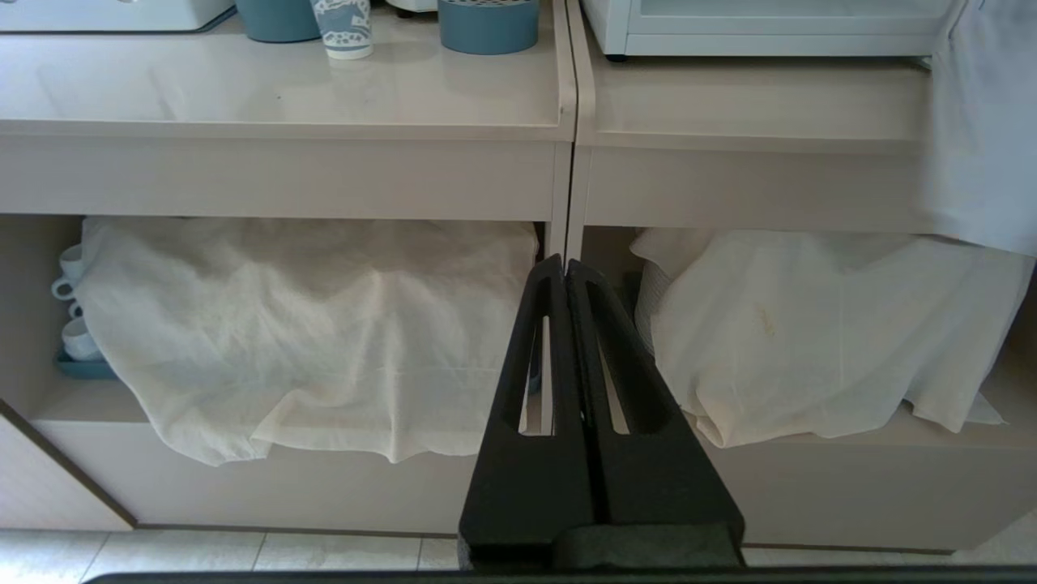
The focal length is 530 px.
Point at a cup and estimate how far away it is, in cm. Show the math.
Location: (343, 29)
Opposite edges: (319, 30), (371, 27)
Span in pixels = √((371 − 319)² + (30 − 27)²) = 52 px
True span ≈ 5.4 cm
Distance = focal length × true span / span in pixels = 530 × 5.4 / 52 = 55.0 cm
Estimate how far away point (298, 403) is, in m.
0.805
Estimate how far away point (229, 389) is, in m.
0.822
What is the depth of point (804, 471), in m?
0.843
